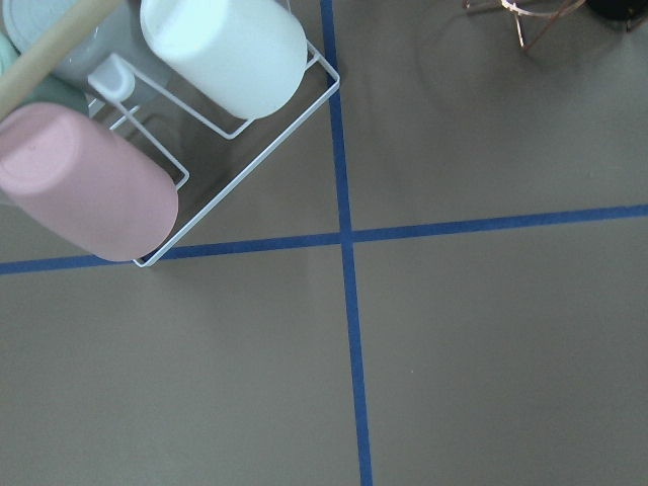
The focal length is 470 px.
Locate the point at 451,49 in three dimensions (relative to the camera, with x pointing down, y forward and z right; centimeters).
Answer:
(-16.6, 39.8, 10.7)

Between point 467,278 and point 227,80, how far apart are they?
24.6 cm

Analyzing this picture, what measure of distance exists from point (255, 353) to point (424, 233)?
17.5 cm

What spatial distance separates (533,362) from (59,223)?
364 mm

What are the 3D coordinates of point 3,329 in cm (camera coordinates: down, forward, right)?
(7.3, 40.7, -27.9)

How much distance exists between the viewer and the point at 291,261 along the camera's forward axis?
399 mm

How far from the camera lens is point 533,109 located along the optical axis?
1.294 ft

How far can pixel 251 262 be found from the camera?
1.314 ft

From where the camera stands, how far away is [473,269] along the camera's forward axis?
0.394 m

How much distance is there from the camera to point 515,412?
390mm

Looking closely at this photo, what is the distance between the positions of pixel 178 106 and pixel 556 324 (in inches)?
14.48

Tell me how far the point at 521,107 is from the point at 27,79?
1.161 ft

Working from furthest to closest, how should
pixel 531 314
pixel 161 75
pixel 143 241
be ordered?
pixel 531 314 → pixel 143 241 → pixel 161 75

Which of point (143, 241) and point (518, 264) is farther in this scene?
point (518, 264)

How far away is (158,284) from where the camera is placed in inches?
15.86

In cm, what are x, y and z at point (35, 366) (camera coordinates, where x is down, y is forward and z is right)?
(10.4, 40.5, -24.9)

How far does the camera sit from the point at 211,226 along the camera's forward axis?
1.321ft

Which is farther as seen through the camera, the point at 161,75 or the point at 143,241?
the point at 143,241

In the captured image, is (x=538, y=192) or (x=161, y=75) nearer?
(x=161, y=75)

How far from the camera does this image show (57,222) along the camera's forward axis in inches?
10.52

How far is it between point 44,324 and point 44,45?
0.265m

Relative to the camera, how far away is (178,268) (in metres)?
0.403

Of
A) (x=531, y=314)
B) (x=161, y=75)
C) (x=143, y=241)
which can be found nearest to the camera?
(x=161, y=75)
